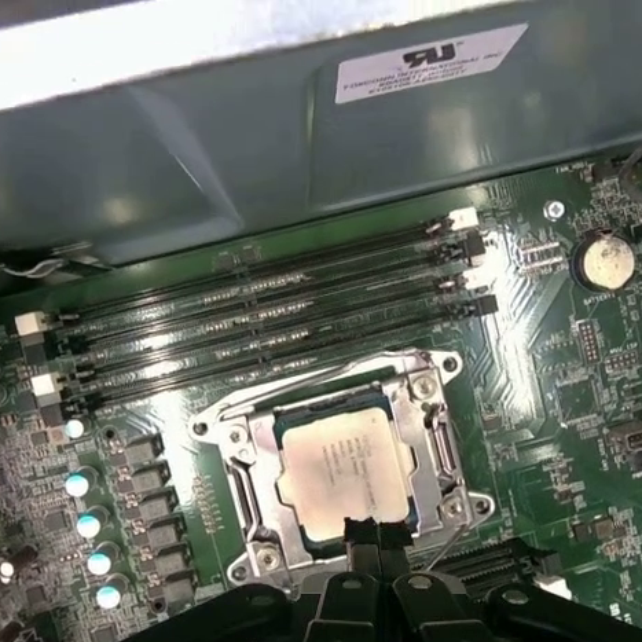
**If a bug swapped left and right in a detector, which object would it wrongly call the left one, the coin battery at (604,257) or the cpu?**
The coin battery.

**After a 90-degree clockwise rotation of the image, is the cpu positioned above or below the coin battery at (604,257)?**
Above.

